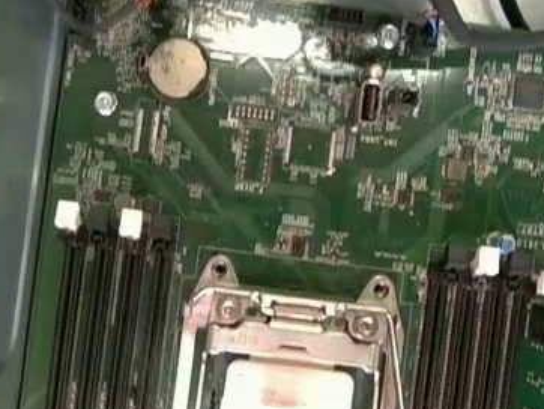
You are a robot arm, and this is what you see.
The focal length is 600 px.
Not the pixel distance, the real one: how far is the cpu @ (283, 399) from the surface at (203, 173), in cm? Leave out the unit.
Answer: 8.0
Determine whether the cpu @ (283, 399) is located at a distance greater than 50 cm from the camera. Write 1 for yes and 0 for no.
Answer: 0
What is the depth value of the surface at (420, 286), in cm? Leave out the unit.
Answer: 20.8
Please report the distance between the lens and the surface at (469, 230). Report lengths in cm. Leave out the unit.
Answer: 21.0
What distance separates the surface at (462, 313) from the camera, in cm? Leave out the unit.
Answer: 20.4
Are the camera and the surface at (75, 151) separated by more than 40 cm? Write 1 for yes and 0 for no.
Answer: 0
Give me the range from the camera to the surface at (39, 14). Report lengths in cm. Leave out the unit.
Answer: 18.5
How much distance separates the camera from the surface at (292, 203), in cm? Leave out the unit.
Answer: 20.7
